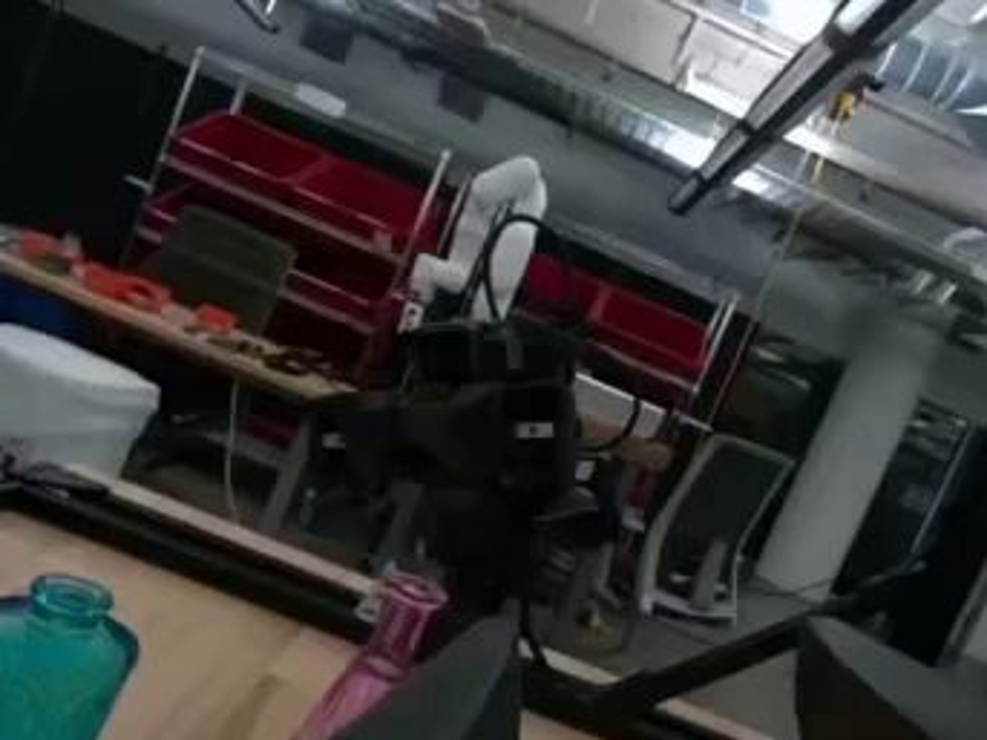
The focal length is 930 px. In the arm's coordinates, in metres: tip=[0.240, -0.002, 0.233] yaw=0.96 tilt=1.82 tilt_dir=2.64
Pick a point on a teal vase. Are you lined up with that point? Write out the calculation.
Teal vase: pixel (30, 695)
Where the gripper would land, going straight down: below the image
Error right in the image ≈ -0.190 m
Error up in the image ≈ 0.277 m
Image right, in the arm's axes = (cos(yaw), sin(yaw)) = (cos(0.96), sin(0.96)) = (0.574, 0.819)
Image up, in the arm's axes = (-sin(yaw), cos(yaw)) = (-0.819, 0.574)
Move = error right × image right + error up × image up = -0.190 × (0.574, 0.819) + 0.277 × (-0.819, 0.574) = (-0.336, 0.003) m
Target = tip + move = (0.240, -0.002) + (-0.336, 0.003) = (-0.096, 0.001) m
Length of the move = √((-0.336)² + 0.003²) = 0.336 m
Lined up (within 0.02 m)? 0.336 ≥ 0.02, so no
